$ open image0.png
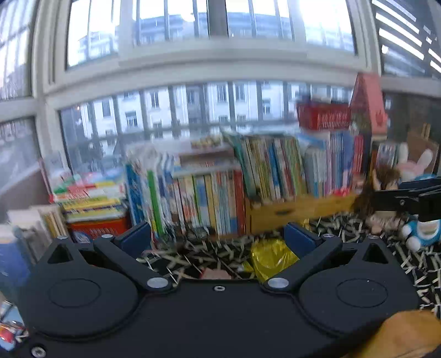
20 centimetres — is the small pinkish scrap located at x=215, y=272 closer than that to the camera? no
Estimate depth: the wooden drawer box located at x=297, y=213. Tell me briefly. Somewhere near 65.4 centimetres.
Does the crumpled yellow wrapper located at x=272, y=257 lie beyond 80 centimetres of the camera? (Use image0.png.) no
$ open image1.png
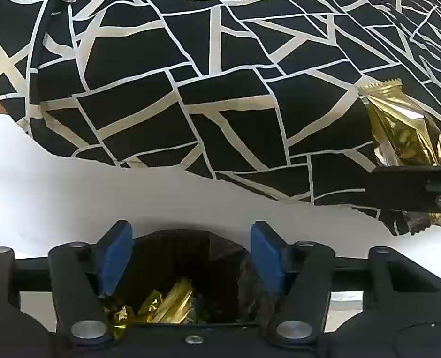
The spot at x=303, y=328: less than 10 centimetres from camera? yes
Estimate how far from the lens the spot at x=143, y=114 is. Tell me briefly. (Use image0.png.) Depth: 77.8 centimetres.
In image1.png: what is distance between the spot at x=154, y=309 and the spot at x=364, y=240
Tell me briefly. Somewhere around 33.9 centimetres.
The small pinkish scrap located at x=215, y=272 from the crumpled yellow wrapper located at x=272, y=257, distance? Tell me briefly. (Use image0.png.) I'd say 15.7 centimetres.
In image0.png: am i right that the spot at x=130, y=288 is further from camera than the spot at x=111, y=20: no
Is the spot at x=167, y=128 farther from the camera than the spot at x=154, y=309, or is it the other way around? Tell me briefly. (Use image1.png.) The more distant is the spot at x=154, y=309.
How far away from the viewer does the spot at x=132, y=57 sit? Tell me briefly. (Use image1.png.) I'd estimate 23.6 centimetres.
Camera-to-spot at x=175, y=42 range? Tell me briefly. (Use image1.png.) Estimated at 25.9 centimetres.
